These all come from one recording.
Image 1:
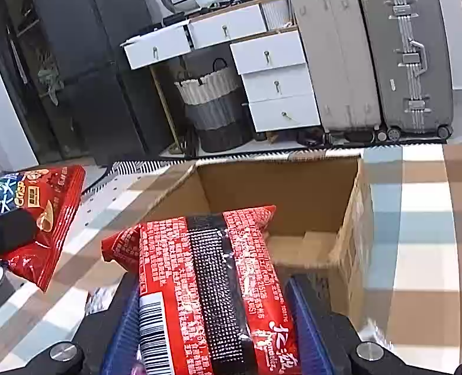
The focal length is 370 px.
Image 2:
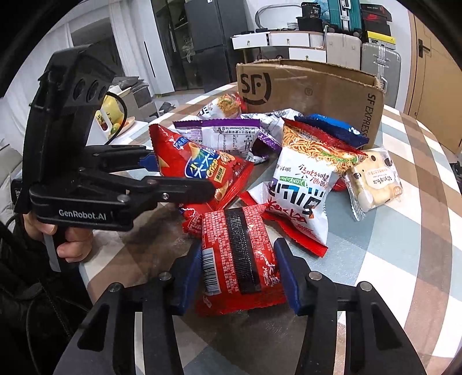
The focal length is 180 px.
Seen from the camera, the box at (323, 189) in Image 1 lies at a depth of 0.4 m.
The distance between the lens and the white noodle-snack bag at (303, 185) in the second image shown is 0.1 m.
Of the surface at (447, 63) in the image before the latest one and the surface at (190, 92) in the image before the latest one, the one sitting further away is the surface at (190, 92) in the image before the latest one.
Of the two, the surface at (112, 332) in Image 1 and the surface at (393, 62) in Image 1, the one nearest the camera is the surface at (112, 332) in Image 1.
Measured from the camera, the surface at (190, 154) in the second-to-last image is 2.4 m away.
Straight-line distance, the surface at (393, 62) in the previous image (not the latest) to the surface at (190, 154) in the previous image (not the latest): 1.4 m.
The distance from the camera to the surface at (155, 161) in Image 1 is 2.5 m.
